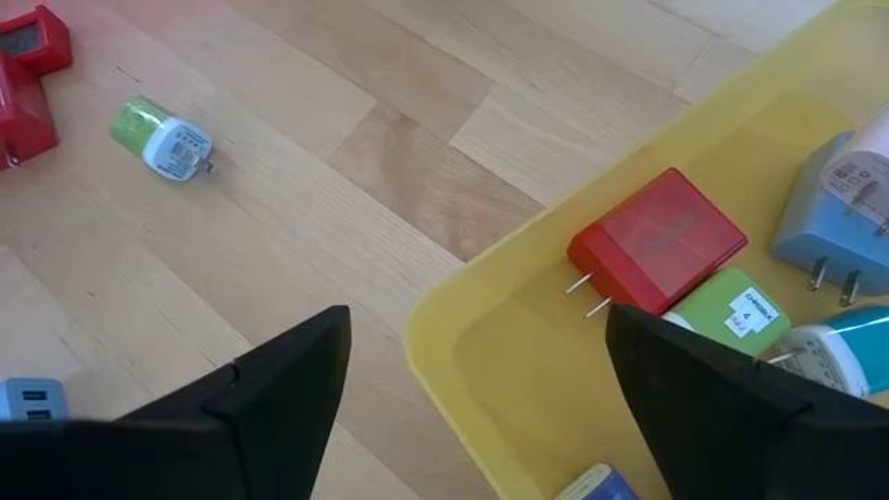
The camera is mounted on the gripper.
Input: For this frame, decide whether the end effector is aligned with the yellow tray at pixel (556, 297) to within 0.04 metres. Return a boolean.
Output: False
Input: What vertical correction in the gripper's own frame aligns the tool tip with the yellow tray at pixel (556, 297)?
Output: Down 0.04 metres.
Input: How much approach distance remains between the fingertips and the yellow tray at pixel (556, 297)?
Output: 0.09 metres.
